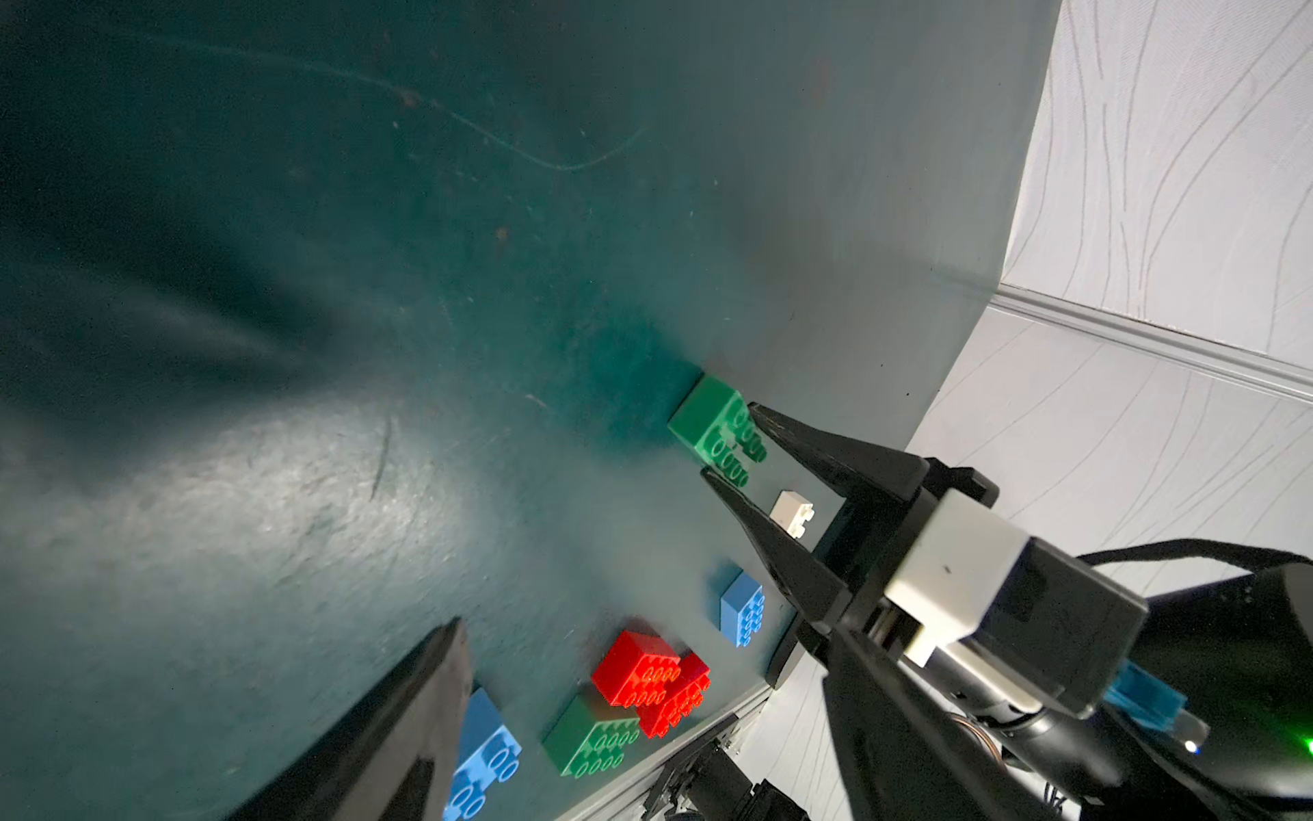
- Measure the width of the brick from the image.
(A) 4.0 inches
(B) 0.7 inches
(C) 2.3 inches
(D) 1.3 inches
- D
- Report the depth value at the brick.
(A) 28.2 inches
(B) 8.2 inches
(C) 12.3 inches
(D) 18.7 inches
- B
